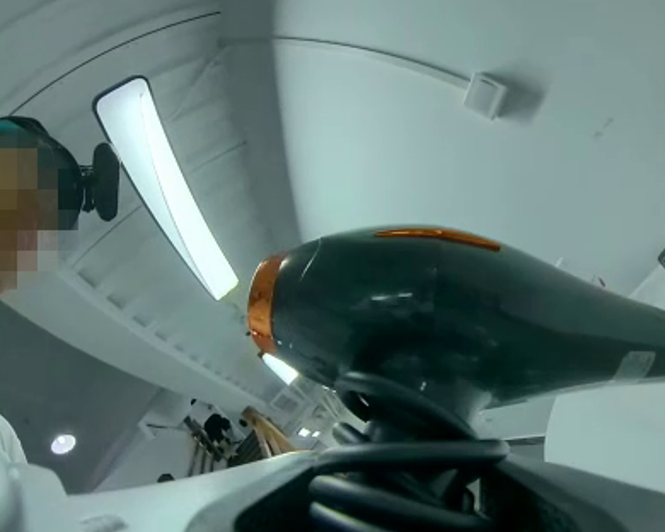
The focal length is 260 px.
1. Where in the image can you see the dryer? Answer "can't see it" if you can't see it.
(456,316)
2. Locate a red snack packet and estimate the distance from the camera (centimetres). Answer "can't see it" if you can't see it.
can't see it
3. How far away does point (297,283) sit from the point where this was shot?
The camera sees point (297,283) at a depth of 10.7 centimeters.
